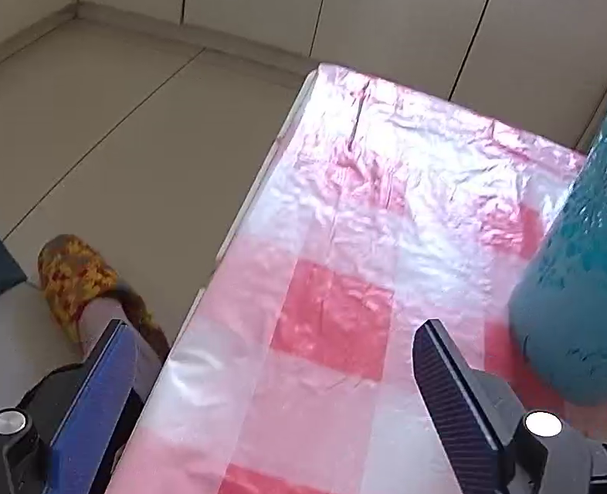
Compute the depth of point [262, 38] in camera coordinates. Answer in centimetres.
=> The camera is 114.7 cm from point [262, 38].
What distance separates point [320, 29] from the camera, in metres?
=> It's 1.088 m away.
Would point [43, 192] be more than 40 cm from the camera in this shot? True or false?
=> true
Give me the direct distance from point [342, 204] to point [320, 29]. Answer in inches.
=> ~37.6 in
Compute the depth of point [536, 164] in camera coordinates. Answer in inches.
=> Roughly 14.5 in from the viewpoint.
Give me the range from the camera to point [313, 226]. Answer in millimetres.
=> Estimated at 263 mm.
